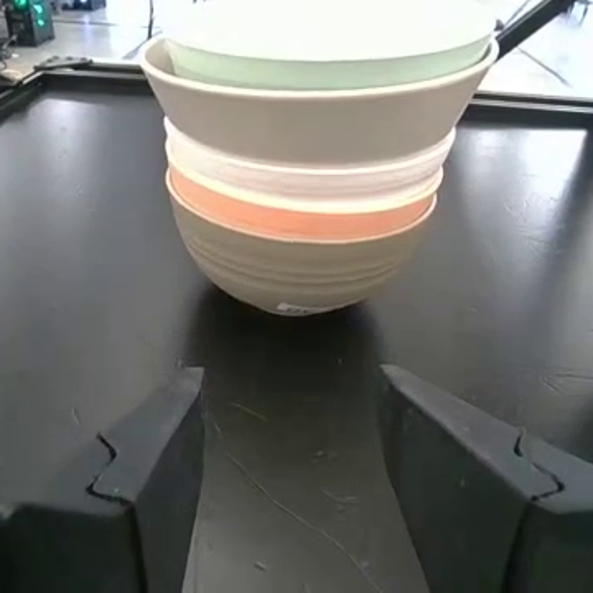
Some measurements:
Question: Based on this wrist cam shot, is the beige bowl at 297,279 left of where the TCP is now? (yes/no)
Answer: No

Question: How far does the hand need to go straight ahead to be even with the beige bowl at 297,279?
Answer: About 5.9 inches

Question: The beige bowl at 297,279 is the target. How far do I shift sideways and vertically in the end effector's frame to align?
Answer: 0.6 inches right, 0.9 inches down

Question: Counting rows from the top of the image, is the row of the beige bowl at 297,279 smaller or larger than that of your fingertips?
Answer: Smaller

